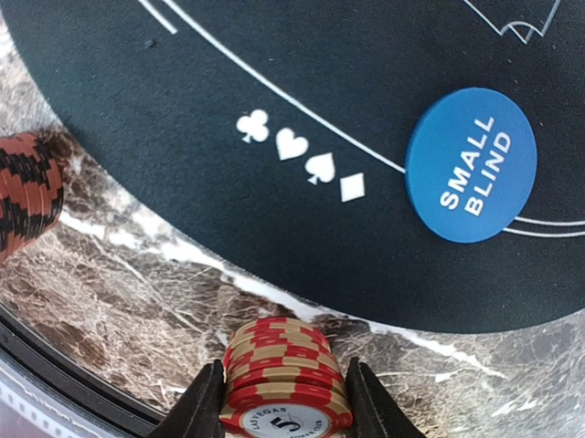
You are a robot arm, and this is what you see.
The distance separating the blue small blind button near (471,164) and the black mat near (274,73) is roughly 6 centimeters.
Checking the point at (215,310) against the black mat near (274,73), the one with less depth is the black mat near (274,73).
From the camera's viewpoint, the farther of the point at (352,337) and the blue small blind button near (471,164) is the point at (352,337).
